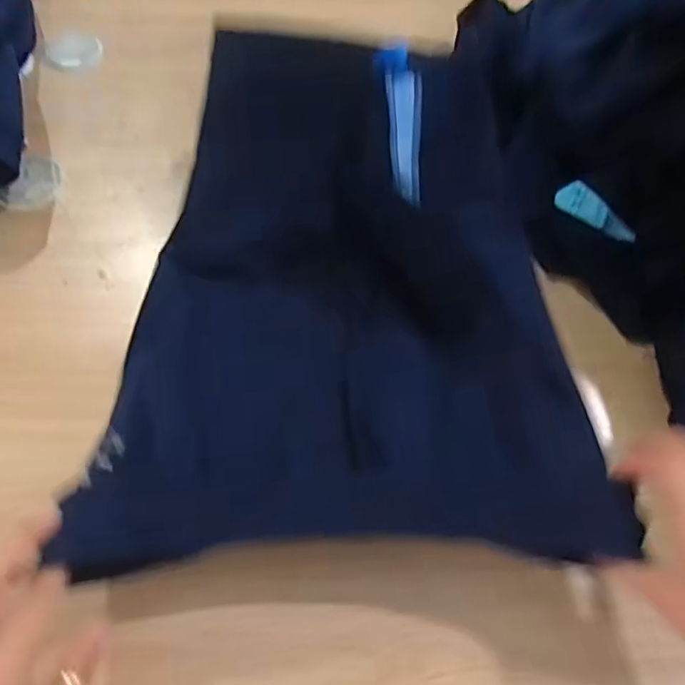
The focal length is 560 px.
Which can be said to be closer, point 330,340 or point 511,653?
point 511,653

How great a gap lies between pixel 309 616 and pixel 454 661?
96 mm

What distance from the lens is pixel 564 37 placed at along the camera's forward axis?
0.490 m

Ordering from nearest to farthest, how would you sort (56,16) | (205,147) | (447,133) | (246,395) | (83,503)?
(83,503) → (246,395) → (205,147) → (447,133) → (56,16)

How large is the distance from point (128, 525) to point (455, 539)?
0.200 metres

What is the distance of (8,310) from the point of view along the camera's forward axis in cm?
48.0

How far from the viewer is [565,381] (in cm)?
38.6

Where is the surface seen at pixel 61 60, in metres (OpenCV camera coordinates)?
(-0.316, -0.317, 0.629)

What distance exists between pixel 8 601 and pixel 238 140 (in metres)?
0.344

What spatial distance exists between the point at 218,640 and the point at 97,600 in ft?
0.267

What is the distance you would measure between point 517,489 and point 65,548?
0.267m

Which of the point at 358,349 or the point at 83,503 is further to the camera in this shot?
the point at 358,349

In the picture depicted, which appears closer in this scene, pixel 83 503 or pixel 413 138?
pixel 83 503

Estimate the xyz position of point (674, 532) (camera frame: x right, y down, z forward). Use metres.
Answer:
(0.169, 0.097, 0.285)

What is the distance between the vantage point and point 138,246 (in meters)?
0.513

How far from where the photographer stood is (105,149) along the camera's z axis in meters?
0.569

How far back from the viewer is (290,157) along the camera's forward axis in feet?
1.482

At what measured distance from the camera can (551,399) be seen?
0.371m

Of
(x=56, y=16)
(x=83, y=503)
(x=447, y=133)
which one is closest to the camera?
(x=83, y=503)

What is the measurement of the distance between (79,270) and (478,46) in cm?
43.8

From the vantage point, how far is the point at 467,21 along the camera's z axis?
60.6cm

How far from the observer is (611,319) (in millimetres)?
479

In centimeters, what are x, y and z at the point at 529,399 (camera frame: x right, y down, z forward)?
(12.4, 3.8, 37.1)
